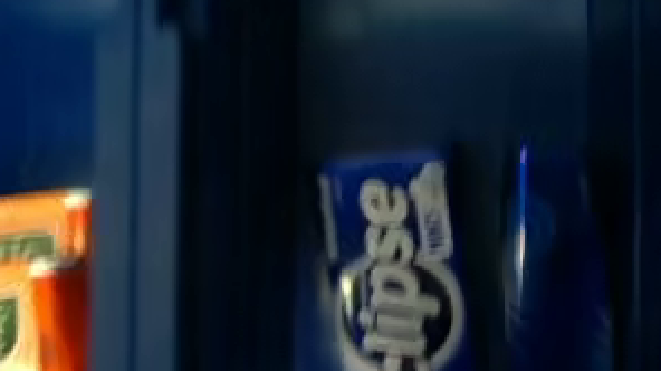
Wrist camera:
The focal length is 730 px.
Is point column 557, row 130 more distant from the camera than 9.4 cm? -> yes
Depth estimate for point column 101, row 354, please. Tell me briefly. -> Depth: 12.5 cm.
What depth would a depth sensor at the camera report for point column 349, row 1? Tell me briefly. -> Point column 349, row 1 sits about 20.1 cm away.
